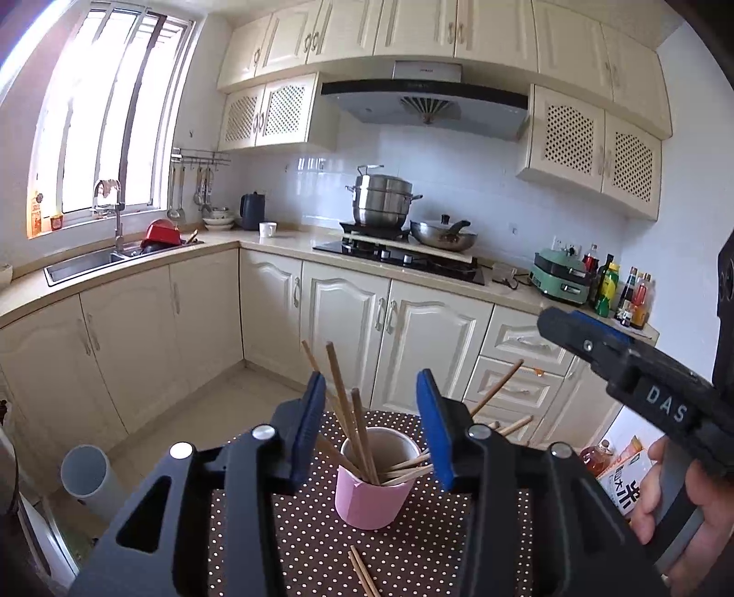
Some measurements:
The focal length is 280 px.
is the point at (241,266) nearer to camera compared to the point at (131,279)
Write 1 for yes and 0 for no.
0

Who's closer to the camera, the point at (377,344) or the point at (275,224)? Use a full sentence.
The point at (377,344) and the point at (275,224) differ in depth, and the closer of them is the point at (377,344).

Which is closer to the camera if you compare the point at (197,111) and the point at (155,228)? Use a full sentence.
Measured from the camera, the closer of the point at (197,111) and the point at (155,228) is the point at (155,228).

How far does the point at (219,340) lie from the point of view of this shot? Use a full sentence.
From the lens, the point at (219,340) is about 1.206 meters away.

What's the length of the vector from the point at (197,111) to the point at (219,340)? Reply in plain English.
Straight-line distance, the point at (197,111) to the point at (219,340): 1.353 meters.

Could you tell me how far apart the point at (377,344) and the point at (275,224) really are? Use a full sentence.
Measured point to point, the point at (377,344) and the point at (275,224) are 0.781 meters apart.

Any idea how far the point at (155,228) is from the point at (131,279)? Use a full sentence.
The actual distance between the point at (155,228) and the point at (131,279) is close to 0.352 meters.

